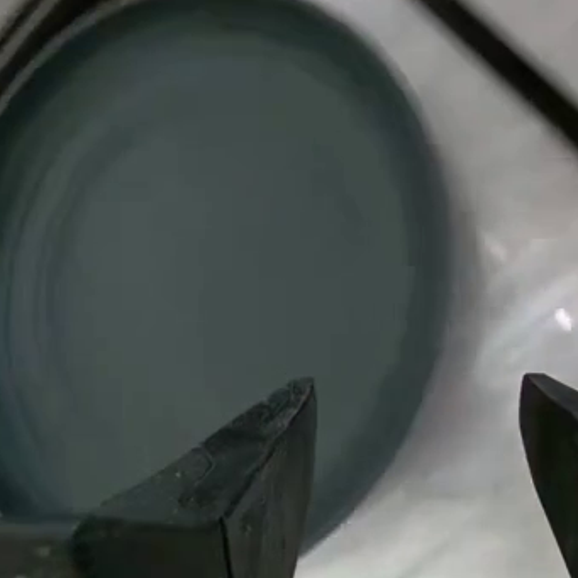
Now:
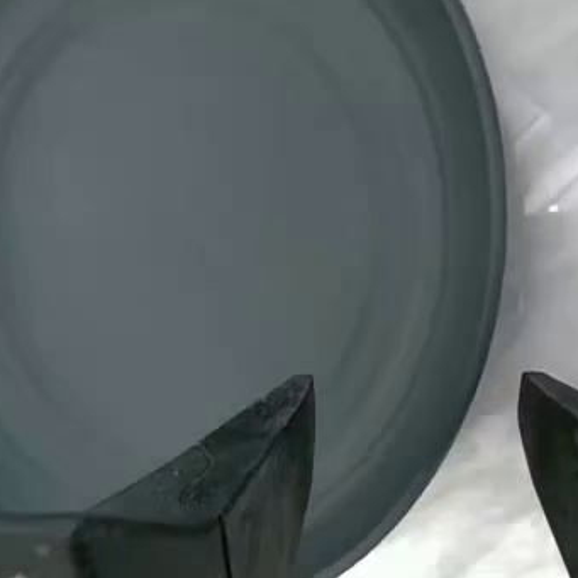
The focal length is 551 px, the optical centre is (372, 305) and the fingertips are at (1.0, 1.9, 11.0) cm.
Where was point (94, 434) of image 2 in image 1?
[108, 443]
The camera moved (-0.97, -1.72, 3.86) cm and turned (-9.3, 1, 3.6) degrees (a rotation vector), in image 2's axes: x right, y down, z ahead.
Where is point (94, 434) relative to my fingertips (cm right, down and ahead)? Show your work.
Match in image 1: (108, 443)
Lens distortion: small
Without the rotation = (108, 443) rotated by (9.3, -1, -3.6) degrees = (110, 368)
Parallax in y = 368 - 434 = -66 px
Pixels from centre = 368 - 305 = 63 px
Depth = (focal length * move down - pixels from centre * move ahead) / parallax = (551 * (-1.72) - 63 * 3.86) / (-66) = (-947.72 - 243.18) / (-66) = -1190.9 / (-66) = 18.0 cm
Right of the camera = (x - centre x) * depth / focal length = (94 - 372) * 18.0 / 551 = -9.1 cm
Down from the camera = (y - centre y) * depth / focal length = (434 - 305) * 18.0 / 551 = 4.2 cm
From the fingertips = (right, down, depth) - fingertips = (-9.1, 4.2, 18.0) - (1.0, 1.9, 11.0) = (-10.1, 2.3, 7.0) cm
Is that point where the fingertips would close? no
